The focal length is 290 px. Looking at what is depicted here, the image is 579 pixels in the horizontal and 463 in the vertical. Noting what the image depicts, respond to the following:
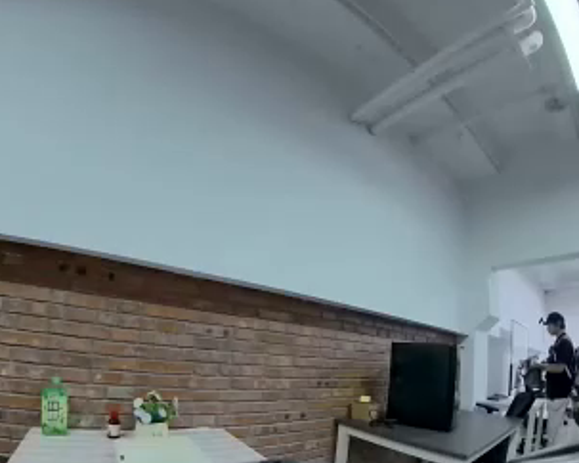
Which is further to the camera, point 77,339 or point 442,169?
point 442,169

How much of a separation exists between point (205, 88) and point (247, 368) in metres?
1.427

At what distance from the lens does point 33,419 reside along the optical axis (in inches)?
26.55

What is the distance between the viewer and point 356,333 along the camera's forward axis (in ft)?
5.814

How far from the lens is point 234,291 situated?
1.354 meters

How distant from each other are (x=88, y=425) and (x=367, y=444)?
169.7 centimetres

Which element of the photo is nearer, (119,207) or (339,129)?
(119,207)

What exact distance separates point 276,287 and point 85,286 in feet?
2.714

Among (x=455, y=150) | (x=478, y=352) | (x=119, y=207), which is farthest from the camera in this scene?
(x=455, y=150)

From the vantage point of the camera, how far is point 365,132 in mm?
2293

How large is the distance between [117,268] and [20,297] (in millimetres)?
398

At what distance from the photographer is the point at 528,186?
9.055 ft

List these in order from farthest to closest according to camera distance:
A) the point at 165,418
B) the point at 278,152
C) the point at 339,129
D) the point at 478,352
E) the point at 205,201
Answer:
the point at 478,352 > the point at 339,129 > the point at 278,152 > the point at 205,201 > the point at 165,418

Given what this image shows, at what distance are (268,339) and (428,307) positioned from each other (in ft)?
4.885

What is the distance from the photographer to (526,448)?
1.760m

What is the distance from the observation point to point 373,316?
6.313ft

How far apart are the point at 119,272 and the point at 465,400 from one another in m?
3.110

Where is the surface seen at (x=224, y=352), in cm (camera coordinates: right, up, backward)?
(-30.3, -54.6, -121.6)

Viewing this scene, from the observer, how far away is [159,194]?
115.1cm

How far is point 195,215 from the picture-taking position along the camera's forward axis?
1.219 metres

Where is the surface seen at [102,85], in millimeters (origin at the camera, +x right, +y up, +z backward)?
(-791, 690, -1150)

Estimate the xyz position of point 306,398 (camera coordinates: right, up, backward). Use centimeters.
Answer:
(10.1, -90.6, -139.0)

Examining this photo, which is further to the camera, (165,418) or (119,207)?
(119,207)
